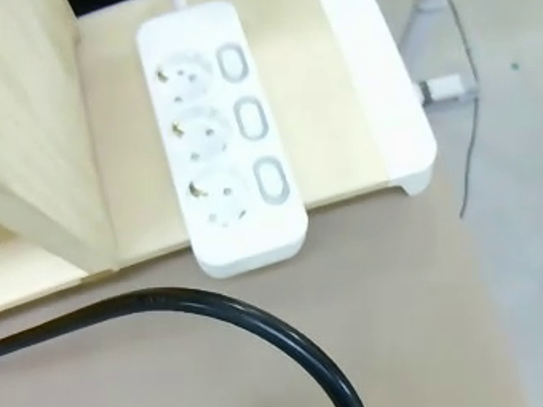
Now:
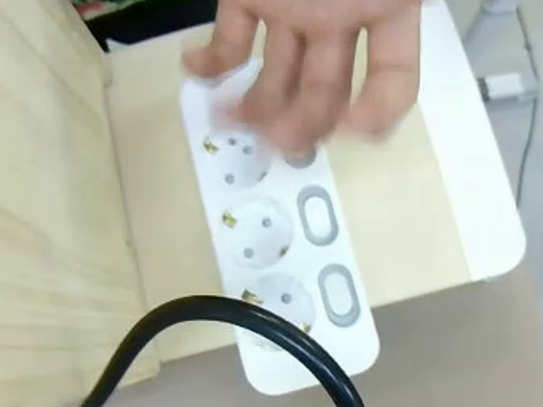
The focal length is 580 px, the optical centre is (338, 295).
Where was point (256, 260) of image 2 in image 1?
[201, 162]
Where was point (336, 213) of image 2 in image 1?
[266, 114]
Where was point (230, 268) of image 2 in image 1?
[179, 169]
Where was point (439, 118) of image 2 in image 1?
[355, 52]
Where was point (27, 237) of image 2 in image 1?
[18, 93]
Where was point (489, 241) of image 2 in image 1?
[404, 147]
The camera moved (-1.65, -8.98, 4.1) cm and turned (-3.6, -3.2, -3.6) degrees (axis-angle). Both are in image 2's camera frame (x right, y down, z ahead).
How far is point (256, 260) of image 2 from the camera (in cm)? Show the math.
In image 1: (201, 162)
Lens distortion: too large to triangulate
Depth ≈ 28.8 cm
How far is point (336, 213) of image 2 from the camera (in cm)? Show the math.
In image 1: (266, 114)
Lens distortion: too large to triangulate
Depth ≈ 29.3 cm
